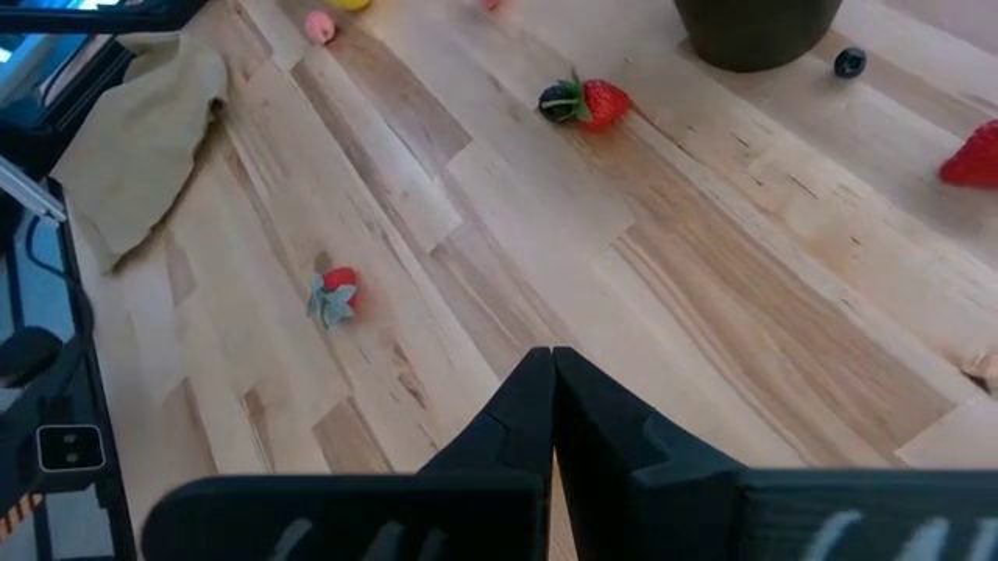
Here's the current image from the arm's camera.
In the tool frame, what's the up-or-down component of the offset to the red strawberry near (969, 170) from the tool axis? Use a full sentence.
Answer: In the wrist camera image, the vertical offset of the red strawberry near (969, 170) from the gripper's pointing line is 21 mm up.
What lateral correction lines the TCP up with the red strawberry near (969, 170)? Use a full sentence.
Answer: Laterally, the red strawberry near (969, 170) lies away from the gripper tips by 208 mm to the right.
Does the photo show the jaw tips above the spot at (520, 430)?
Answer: Yes.
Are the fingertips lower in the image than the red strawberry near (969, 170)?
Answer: Yes.
